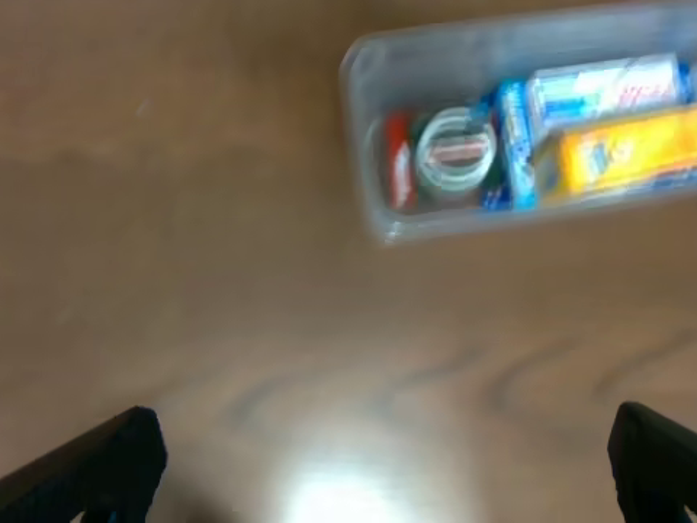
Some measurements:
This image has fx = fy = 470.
the spot at pixel 339,455 depth value (centimetres) = 38.0
the spot at pixel 549,456 z distance from camera (centimetres) = 38.2
depth at the spot at pixel 304,244 (centimetres) = 39.7
Euclidean distance the spot at pixel 167,408 to the spot at pixel 314,346 (centimetres) = 12.6
camera depth of the spot at pixel 167,408 (centimetres) = 38.2
the spot at pixel 314,346 z-depth (centimetres) = 38.9
lens-to-spot at pixel 397,307 distance (centimetres) = 39.3
